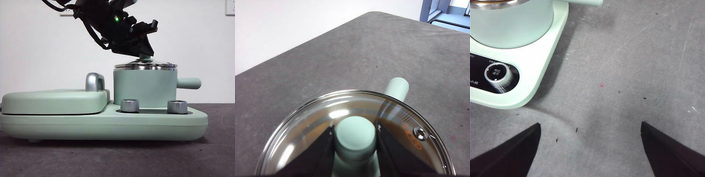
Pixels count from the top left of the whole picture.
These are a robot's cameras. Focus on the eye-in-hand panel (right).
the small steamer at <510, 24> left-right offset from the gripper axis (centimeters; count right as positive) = -11.2
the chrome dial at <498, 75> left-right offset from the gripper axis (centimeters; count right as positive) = -12.9
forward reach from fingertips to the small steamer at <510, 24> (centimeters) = 14.3
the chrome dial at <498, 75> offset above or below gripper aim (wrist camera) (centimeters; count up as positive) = 0.4
